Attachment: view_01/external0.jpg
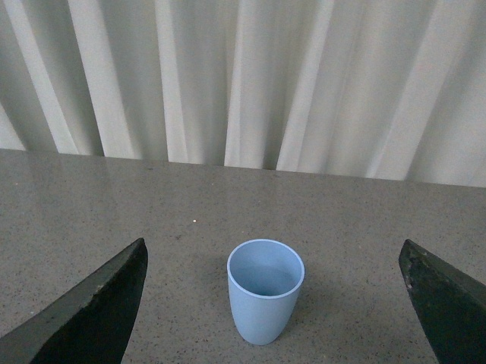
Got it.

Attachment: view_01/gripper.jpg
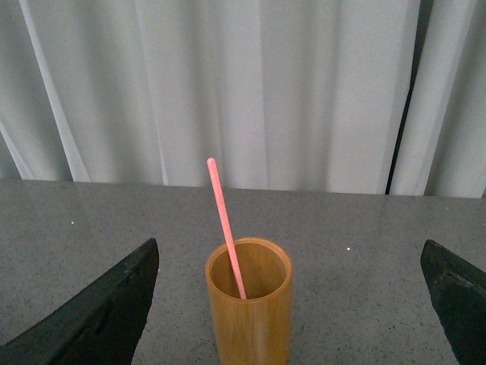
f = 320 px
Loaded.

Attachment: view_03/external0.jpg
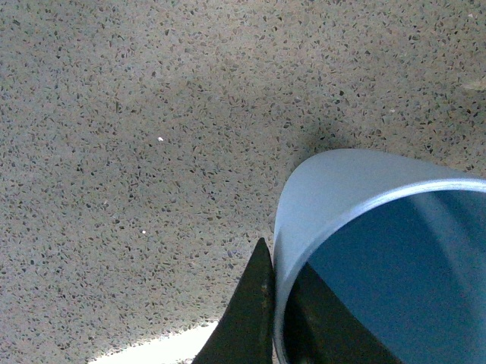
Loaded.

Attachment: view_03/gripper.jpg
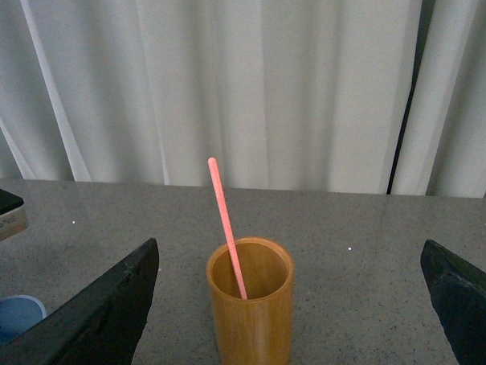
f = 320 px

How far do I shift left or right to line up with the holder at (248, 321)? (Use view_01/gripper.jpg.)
left 0.6 inches
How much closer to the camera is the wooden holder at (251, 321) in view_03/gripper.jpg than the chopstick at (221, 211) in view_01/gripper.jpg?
1.6 inches
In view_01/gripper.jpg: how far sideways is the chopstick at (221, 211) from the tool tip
left 1.7 inches
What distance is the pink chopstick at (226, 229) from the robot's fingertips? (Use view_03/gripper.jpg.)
about 8.3 inches
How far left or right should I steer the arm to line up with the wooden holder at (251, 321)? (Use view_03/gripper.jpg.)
left 0.5 inches
